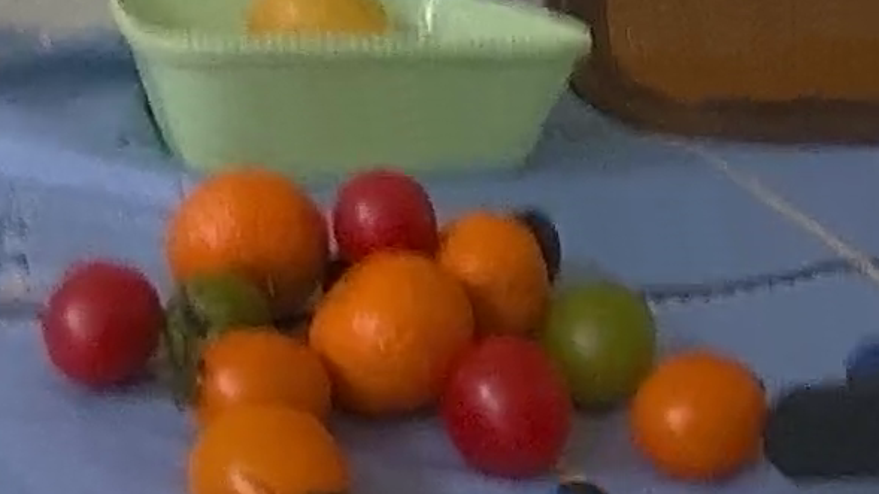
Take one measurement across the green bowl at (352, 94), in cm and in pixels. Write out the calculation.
Real span ~ 15.3 cm
Edges: (139, 70), (566, 85)
Span in pixels = sqrt((566 - 139)**2 + (85 - 70)**2) = 427 px
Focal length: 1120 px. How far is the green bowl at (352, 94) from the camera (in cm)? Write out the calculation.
Depth = focal length * real span / span in pixels = 1120 * 15.3 / 427 = 40.1 cm
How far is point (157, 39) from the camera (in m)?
0.36
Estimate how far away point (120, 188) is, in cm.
37.5
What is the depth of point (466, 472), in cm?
23.7
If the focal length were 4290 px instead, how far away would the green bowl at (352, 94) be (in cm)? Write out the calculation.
Depth = focal length * real span / span in pixels = 4290 * 15.3 / 427 = 153.7 cm
